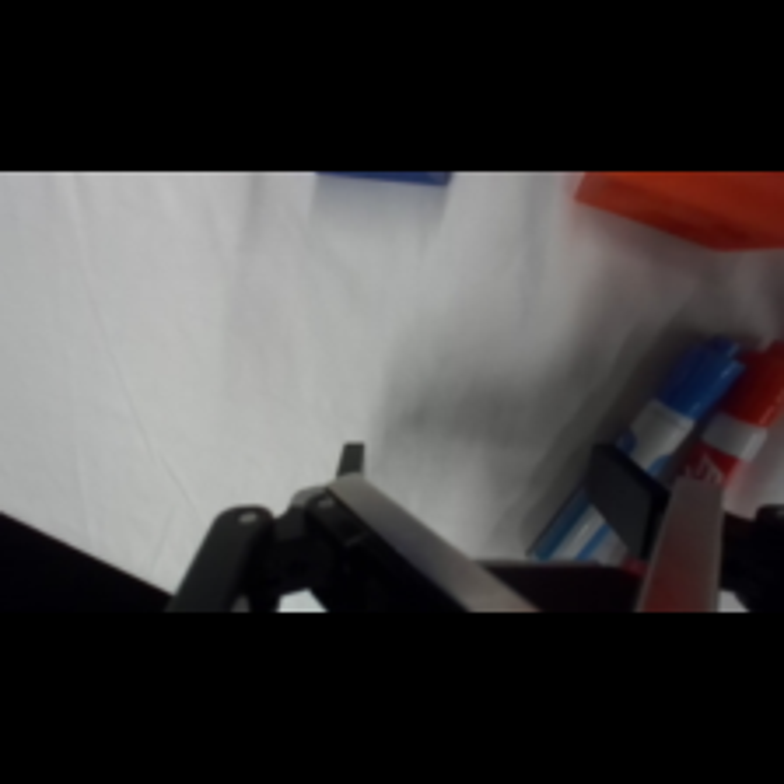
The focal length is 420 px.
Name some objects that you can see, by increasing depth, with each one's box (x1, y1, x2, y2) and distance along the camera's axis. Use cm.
orange box: [578, 172, 784, 252], 10.8 cm
blue marker: [532, 336, 742, 560], 14.6 cm
red marker: [682, 343, 784, 486], 14.8 cm

